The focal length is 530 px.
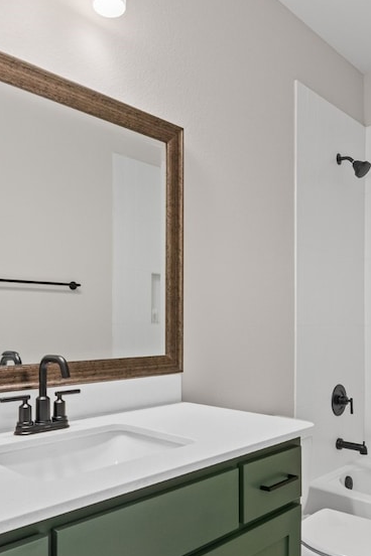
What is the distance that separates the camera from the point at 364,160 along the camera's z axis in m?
3.04

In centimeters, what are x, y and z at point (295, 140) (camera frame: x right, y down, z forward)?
(50, -62, 244)

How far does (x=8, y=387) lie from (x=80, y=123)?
77 centimetres

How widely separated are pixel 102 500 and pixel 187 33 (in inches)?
63.5

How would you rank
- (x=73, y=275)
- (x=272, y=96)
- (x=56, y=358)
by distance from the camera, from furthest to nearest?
(x=272, y=96) > (x=73, y=275) > (x=56, y=358)

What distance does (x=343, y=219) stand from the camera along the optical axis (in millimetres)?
2786

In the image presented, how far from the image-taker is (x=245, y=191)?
2126 mm

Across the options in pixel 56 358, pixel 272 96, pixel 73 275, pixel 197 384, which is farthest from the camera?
pixel 272 96

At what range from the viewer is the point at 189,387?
5.97 ft

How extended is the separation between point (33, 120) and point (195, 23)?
828 millimetres

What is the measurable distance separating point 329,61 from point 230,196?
1187mm

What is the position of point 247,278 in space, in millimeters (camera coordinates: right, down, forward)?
(247, 6, 2109)

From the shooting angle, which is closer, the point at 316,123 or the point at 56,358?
the point at 56,358

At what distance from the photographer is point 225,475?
3.74 feet

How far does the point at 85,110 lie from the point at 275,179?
1005 millimetres

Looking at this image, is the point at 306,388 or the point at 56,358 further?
the point at 306,388

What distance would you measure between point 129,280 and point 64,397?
42 cm

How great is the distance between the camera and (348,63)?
116 inches

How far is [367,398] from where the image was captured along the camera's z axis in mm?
2930

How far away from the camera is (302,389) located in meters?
2.39

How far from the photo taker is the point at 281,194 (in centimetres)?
233

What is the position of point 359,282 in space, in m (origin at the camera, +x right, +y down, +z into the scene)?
(0.96, 0.03, 2.92)

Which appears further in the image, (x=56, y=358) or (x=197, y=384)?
(x=197, y=384)
